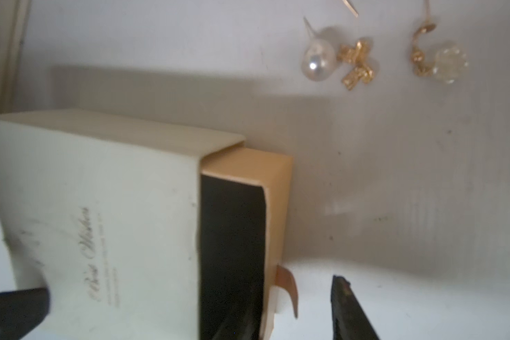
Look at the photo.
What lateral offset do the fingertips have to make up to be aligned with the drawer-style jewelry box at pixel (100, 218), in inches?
Left: 2.8 inches.
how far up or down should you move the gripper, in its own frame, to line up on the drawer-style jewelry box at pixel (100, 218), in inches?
Up: 1.2 inches.
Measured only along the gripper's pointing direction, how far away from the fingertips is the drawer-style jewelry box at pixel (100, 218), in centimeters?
Approximately 0.7 centimeters.
